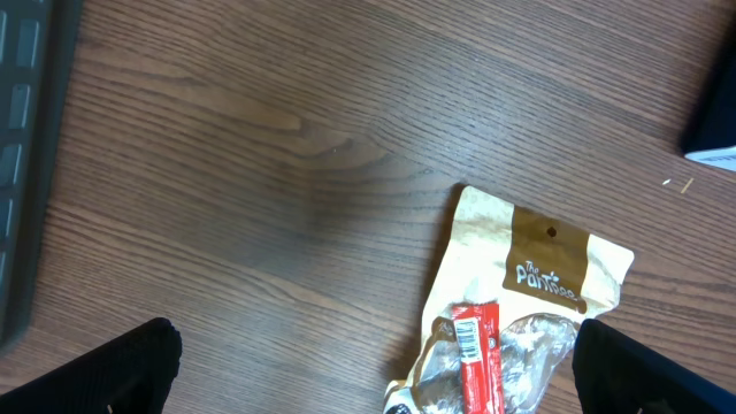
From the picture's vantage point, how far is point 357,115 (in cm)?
27.2

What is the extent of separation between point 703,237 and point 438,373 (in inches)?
9.28

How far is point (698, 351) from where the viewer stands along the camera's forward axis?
12.35 inches

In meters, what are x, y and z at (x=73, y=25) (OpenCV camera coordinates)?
(-0.206, -0.127, 0.257)

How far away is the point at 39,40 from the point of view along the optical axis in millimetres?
240

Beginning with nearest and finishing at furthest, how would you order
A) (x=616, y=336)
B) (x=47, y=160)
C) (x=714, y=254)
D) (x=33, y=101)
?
(x=616, y=336) → (x=33, y=101) → (x=47, y=160) → (x=714, y=254)

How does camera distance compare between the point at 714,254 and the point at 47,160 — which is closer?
the point at 47,160

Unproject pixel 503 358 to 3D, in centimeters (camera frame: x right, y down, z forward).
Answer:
(9.8, 11.1, 27.4)

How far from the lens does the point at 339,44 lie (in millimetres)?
263

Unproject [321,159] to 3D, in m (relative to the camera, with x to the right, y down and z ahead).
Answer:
(-0.036, -0.036, 0.279)

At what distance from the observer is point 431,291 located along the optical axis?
27.3cm

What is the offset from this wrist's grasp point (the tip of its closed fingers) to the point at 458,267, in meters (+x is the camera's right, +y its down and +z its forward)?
(0.063, 0.008, 0.166)

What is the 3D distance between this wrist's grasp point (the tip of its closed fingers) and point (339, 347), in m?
0.232

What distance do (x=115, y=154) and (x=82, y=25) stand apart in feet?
0.297

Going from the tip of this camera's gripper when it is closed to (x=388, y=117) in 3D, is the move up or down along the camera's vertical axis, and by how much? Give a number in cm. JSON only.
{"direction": "up", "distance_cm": 9.9}

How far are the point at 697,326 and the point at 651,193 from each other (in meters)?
0.125

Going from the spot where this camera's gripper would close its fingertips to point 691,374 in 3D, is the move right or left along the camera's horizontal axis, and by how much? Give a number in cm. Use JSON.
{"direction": "right", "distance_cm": 5.5}

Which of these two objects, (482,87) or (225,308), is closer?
(482,87)

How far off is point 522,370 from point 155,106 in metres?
0.330

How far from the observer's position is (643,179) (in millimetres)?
283

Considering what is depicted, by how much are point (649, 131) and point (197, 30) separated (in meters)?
0.337

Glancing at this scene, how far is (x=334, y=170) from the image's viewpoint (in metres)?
0.281

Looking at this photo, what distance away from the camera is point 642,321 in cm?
30.8

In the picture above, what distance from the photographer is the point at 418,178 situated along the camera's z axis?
0.282 metres

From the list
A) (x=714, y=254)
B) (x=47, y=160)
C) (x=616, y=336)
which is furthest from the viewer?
(x=714, y=254)

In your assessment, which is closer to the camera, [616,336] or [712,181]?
[616,336]

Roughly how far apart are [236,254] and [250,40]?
159mm
